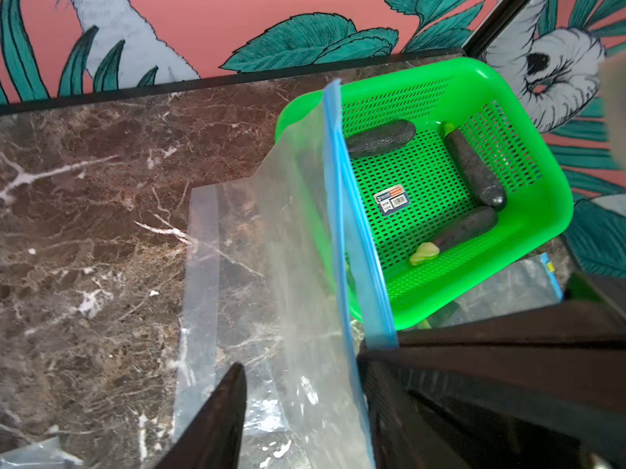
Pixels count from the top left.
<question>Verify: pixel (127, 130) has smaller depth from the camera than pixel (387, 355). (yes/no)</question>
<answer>No.</answer>
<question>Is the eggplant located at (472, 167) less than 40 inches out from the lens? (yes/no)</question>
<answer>Yes.</answer>
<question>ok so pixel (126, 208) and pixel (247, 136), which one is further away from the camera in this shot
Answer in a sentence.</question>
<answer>When pixel (126, 208) and pixel (247, 136) are compared by camera distance, the farther is pixel (247, 136).</answer>
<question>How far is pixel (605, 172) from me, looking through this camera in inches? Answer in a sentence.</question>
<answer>The range from the camera to pixel (605, 172) is 18.7 inches.</answer>
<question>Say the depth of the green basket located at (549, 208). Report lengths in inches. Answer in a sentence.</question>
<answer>The camera is separated from the green basket located at (549, 208) by 15.0 inches.</answer>
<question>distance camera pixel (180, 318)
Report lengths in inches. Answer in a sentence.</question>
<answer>From the viewpoint of this photo, pixel (180, 318) is 12.0 inches away.</answer>
